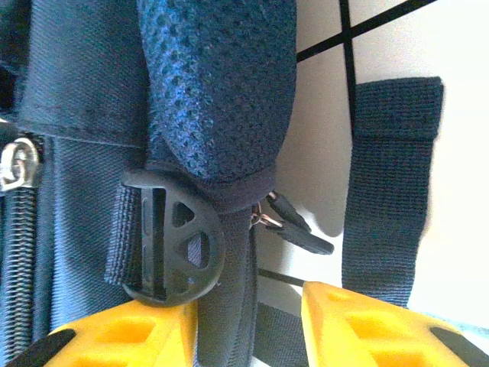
**What's the along-axis gap between the gripper tips and the strap at pixel column 398, row 111?**
Something like 31 millimetres.

**In the hand cam, gripper up or down to aim squarely at the strap at pixel column 398, row 111?**
Go up.

**gap between jaw tips and the buckle at pixel column 179, row 219?**
The gap is 37 millimetres.

**I need to line up with the strap at pixel column 398, row 111. How far sideways?**
For the strap at pixel column 398, row 111: 48 millimetres right.

